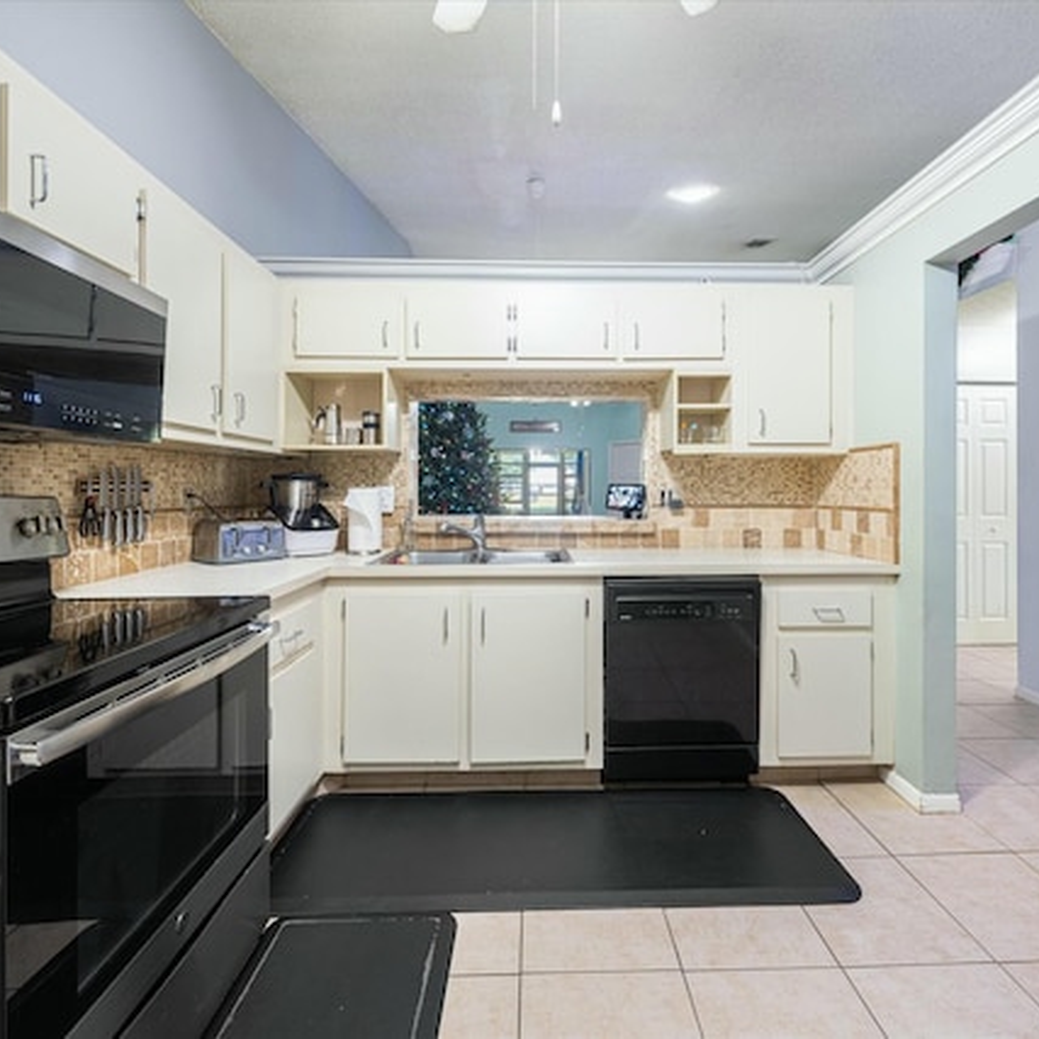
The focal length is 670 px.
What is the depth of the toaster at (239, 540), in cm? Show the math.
Edges: (191, 541), (286, 543)
Actual size ≈ 35.2 cm
Apparent size = √((286 − 191)² + (543 − 541)²) = 95 px
Distance from the camera = focal length × actual size ÷ apparent size = 670 × 35.2 ÷ 95 = 248.3 cm
